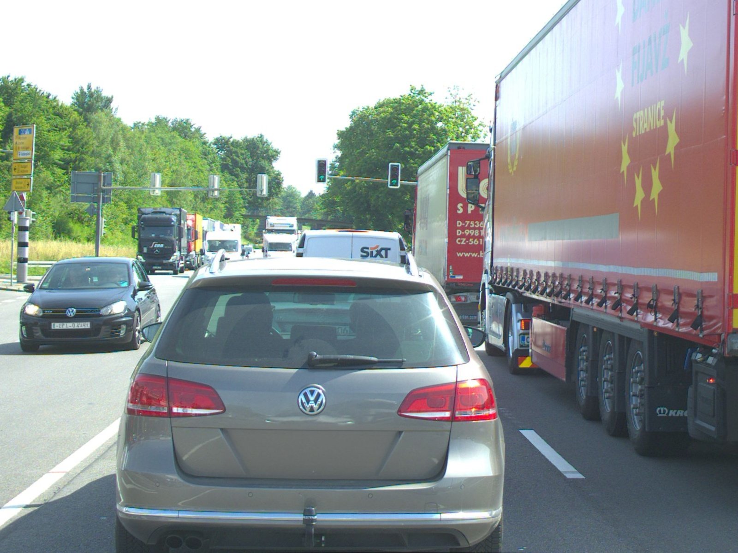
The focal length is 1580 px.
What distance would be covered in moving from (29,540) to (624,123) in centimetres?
640

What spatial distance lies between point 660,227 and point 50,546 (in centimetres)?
502

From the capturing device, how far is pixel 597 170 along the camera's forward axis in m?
14.1

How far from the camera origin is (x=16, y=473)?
1064 centimetres

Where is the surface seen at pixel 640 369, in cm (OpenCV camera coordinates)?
(210, 71, 1218)

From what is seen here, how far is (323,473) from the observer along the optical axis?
642 cm

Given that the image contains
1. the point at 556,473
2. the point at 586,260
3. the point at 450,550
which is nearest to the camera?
the point at 450,550

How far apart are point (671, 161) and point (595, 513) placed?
8.86 ft

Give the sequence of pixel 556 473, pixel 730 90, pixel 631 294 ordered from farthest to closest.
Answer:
pixel 631 294 → pixel 556 473 → pixel 730 90

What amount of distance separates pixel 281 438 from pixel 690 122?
4.75m

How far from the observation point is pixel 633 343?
41.0 feet

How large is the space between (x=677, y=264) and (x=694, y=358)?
3.36 ft

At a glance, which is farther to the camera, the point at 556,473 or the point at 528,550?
the point at 556,473

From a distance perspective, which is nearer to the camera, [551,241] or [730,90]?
[730,90]

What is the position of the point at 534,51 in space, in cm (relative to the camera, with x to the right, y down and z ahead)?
(199, -268, 1893)

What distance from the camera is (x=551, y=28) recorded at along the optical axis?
17153mm

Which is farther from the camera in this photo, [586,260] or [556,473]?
[586,260]

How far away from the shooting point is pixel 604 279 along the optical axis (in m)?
13.4

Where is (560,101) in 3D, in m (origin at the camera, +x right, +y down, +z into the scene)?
(2.05, -1.86, 16.87)

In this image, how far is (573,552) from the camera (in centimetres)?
810

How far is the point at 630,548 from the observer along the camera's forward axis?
816cm

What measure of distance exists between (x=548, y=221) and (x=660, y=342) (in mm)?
6685

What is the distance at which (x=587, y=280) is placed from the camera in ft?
48.2
